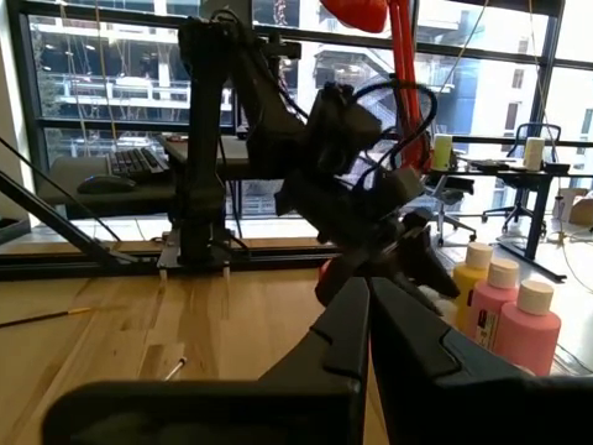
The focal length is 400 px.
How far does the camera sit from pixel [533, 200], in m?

3.590 m.

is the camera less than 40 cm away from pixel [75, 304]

No.

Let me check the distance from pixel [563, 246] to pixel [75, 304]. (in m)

3.840 m.

